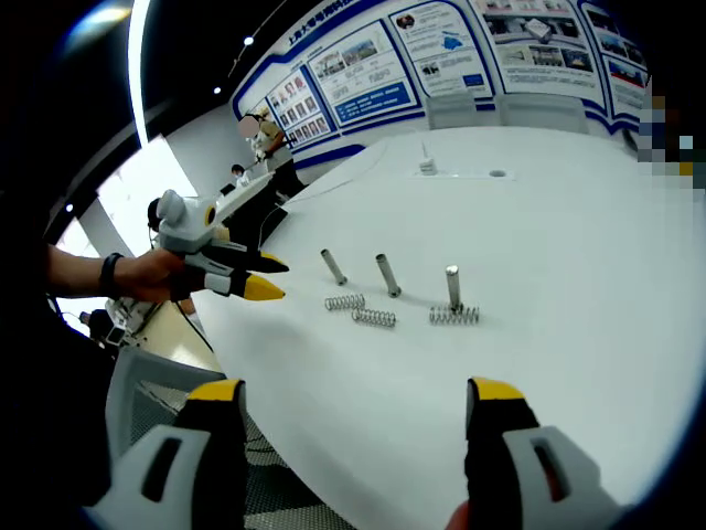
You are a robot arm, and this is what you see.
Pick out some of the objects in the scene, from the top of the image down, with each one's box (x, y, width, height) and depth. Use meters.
- information poster: [267, 70, 64, 77], 2.649 m
- gray chair: [427, 92, 51, 38], 1.470 m
- silver metal tube: [376, 254, 26, 44], 0.273 m
- silver metal tube: [446, 265, 17, 46], 0.198 m
- metal spring: [324, 294, 41, 16], 0.302 m
- metal spring: [429, 306, 51, 19], 0.231 m
- metal spring: [352, 308, 44, 20], 0.270 m

